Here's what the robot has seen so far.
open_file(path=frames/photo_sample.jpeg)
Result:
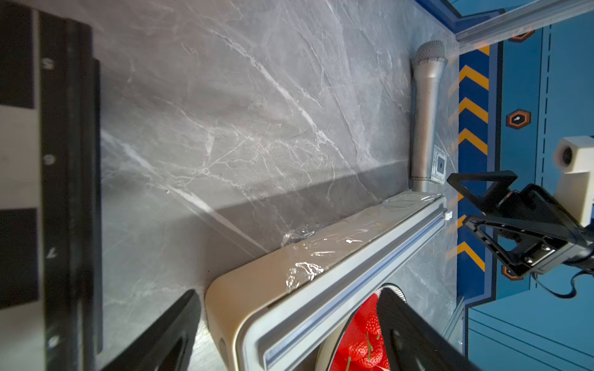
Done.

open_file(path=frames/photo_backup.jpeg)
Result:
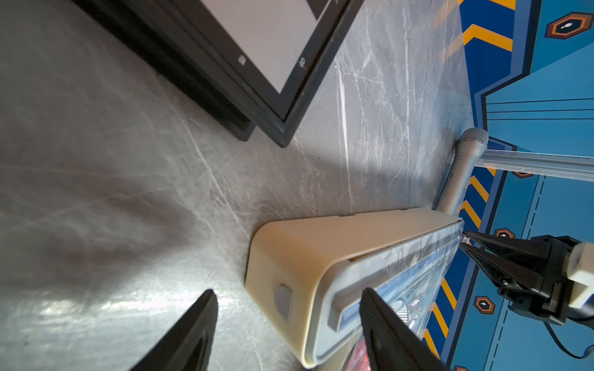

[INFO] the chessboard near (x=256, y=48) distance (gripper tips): 98 millimetres
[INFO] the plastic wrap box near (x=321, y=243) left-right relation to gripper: Right
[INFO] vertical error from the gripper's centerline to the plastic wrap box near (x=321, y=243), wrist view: Up 7 millimetres
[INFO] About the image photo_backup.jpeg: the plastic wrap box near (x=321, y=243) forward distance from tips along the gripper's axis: 26 millimetres
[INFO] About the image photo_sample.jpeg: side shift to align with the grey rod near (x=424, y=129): Right 230 millimetres
